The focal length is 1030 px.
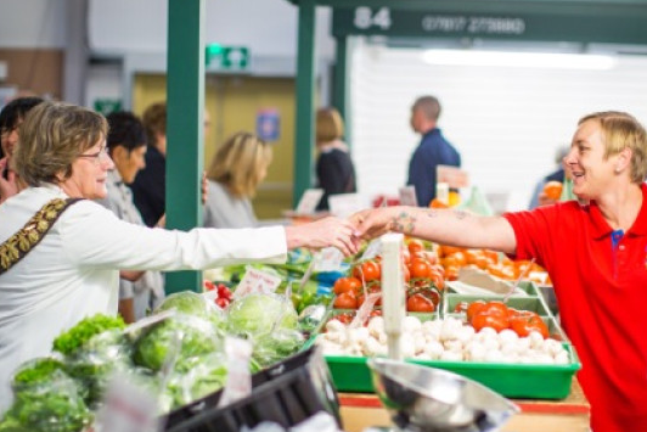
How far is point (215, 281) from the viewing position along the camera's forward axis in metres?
5.97

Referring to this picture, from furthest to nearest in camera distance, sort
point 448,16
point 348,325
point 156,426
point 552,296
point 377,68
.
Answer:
point 377,68, point 448,16, point 552,296, point 348,325, point 156,426

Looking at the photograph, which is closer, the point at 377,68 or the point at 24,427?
the point at 24,427

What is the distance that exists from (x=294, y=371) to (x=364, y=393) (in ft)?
3.09

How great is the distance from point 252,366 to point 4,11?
11.2m

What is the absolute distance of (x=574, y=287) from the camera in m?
3.86

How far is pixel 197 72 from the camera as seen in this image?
4.75 m

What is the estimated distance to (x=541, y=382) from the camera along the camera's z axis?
3111mm

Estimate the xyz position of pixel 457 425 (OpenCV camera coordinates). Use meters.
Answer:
(0.31, 0.48, 2.36)

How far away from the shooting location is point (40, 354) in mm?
3193

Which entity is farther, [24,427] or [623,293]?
[623,293]

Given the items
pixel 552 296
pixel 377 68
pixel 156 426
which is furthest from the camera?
pixel 377 68

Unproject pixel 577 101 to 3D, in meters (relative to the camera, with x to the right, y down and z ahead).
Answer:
(3.60, -1.62, 14.56)

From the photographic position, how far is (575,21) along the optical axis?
30.1 ft

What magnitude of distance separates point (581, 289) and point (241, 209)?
400cm

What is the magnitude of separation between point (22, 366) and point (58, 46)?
11333mm

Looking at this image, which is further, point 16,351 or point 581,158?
point 581,158

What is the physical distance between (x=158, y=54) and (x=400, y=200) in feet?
21.7

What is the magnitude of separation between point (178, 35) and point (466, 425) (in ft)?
9.51

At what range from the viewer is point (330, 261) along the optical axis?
4555mm

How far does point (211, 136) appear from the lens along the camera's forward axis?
14.2 m

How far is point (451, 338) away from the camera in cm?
342

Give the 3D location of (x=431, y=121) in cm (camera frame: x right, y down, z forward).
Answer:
(104, -91, 990)
